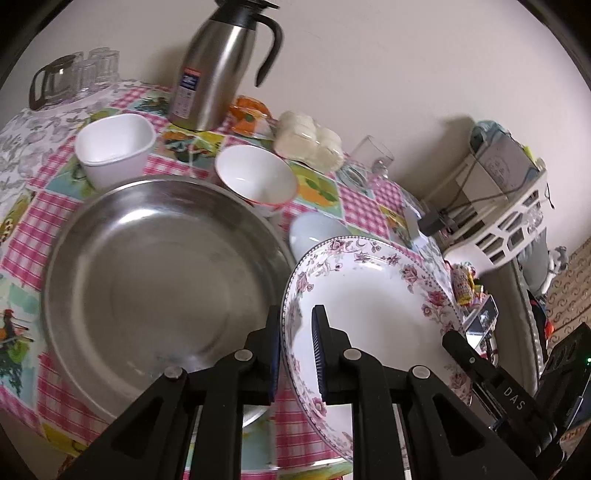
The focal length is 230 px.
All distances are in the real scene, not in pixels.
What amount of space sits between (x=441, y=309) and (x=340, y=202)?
29.1 centimetres

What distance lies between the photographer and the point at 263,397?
65 millimetres

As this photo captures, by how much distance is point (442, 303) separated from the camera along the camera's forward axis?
18.1 cm

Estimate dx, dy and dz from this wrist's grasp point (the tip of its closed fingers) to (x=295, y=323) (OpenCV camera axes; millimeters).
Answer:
(1, 8, 4)

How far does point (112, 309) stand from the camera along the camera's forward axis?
0.134 m

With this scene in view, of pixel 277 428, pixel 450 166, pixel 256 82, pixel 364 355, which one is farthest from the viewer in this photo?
pixel 450 166

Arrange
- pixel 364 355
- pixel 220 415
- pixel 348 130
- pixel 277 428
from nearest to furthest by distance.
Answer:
pixel 220 415 < pixel 364 355 < pixel 277 428 < pixel 348 130

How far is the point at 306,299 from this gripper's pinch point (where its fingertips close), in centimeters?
1.9

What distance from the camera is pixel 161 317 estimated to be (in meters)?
0.162

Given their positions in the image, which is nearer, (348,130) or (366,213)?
(366,213)

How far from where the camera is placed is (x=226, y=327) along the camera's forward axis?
0.187 m

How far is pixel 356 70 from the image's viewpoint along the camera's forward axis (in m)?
0.410

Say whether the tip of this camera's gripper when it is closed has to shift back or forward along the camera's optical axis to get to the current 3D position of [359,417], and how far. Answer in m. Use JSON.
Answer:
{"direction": "back", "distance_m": 0.080}

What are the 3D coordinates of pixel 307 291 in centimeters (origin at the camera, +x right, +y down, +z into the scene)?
(0.8, 2.5, 14.9)

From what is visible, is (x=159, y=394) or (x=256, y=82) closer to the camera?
(x=159, y=394)

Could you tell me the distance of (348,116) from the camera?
1.698 feet

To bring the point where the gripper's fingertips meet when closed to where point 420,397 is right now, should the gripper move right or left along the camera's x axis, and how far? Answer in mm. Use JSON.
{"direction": "right", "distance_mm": 41}

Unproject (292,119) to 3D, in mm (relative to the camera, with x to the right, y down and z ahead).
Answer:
(-4, -264, 391)

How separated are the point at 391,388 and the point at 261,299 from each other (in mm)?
161

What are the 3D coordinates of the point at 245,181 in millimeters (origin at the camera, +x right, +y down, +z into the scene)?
(-73, -106, 315)

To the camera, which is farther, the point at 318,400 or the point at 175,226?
the point at 175,226

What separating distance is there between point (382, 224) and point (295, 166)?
223 millimetres

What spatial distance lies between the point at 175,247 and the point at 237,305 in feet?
0.264

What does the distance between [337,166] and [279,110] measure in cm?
23.9

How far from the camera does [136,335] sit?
13.8cm

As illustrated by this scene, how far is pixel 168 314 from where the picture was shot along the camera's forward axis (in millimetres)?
167

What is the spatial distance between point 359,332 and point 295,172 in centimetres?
32.3
